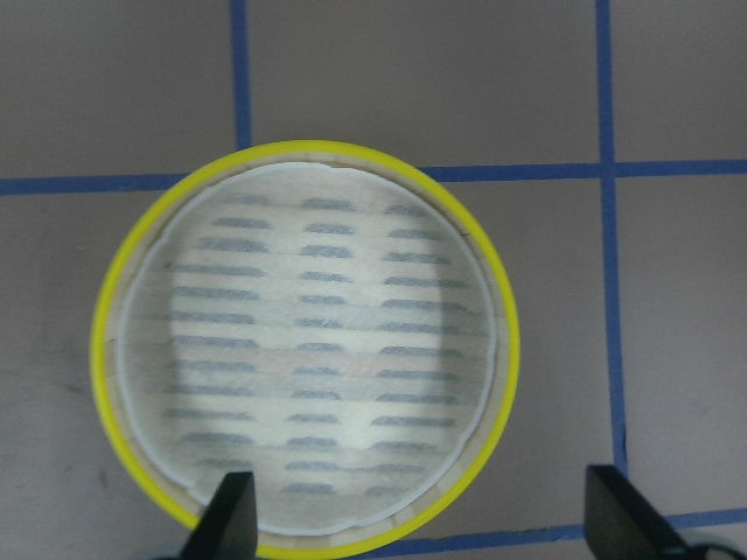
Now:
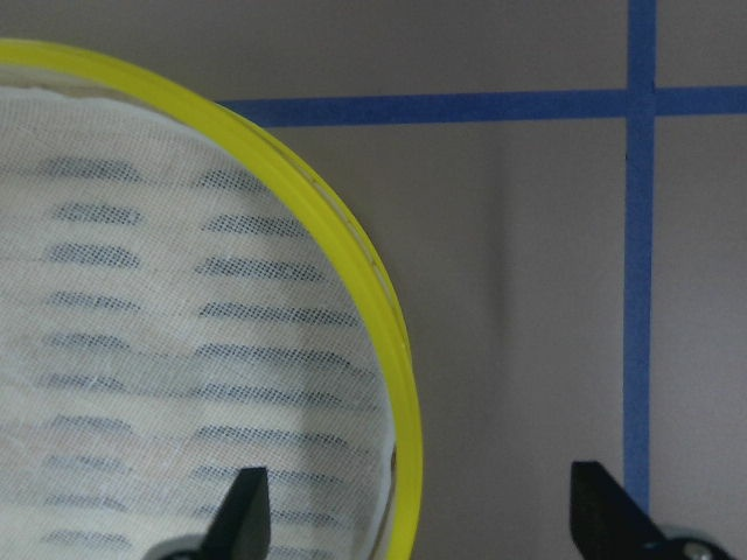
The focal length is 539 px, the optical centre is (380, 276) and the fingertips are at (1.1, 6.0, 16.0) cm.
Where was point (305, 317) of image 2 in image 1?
[443, 284]
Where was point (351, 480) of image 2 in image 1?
[466, 374]
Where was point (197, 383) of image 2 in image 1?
[383, 321]
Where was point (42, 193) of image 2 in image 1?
[303, 217]
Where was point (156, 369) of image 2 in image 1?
[361, 314]
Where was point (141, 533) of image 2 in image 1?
[348, 412]
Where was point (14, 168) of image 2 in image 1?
[289, 204]
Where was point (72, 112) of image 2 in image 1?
[323, 174]
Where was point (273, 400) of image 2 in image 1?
[425, 330]
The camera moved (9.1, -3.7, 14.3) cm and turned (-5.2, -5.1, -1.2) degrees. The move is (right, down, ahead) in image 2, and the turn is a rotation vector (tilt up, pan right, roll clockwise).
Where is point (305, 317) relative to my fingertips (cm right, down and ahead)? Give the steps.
Same point in image 1: (443, 284)
Lens distortion: small
Corrected for the turn = (443, 284) rotated by (5.2, 5.1, 1.2) degrees = (493, 237)
Shift in x = 493 − 305 = 188 px
Pixels from centre = 493 − 380 = 113 px
Depth = (focal length × move right − pixels from centre × move ahead) / shift = (539 × 9.1 − 113 × 14.3) / 188 = (4904.9 − 1615.9) / 188 = 3289 / 188 = 17.5 cm
Right of the camera = (x − centre x) × depth / focal length = (305 − 380) × 17.5 / 539 = -2.4 cm
Down from the camera = (y − centre y) × depth / focal length = (317 − 276) × 17.5 / 539 = 1.3 cm
From the fingertips = (right, down, depth) − fingertips = (-2.4, 1.3, 17.5) − (1.1, 6.0, 16.0) = (-3.5, -4.7, 1.5) cm
Between the fingers? no
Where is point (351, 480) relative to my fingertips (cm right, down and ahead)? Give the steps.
Same point in image 1: (466, 374)
Lens distortion: small
Corrected for the turn = (466, 374) rotated by (5.2, 5.1, 1.2) degrees = (513, 328)
Shift in x = 513 − 351 = 162 px
Pixels from centre = 513 − 380 = 133 px
Depth = (focal length × move right − pixels from centre × move ahead) / shift = (539 × 9.1 − 133 × 14.3) / 162 = (4904.9 − 1901.9) / 162 = 3003 / 162 = 18.5 cm
Right of the camera = (x − centre x) × depth / focal length = (351 − 380) × 18.5 / 539 = -1.0 cm
Down from the camera = (y − centre y) × depth / focal length = (480 − 276) × 18.5 / 539 = 7.0 cm
From the fingertips = (right, down, depth) − fingertips = (-1.0, 7.0, 18.5) − (1.1, 6.0, 16.0) = (-2.1, 1.0, 2.5) cm
Between the fingers? no
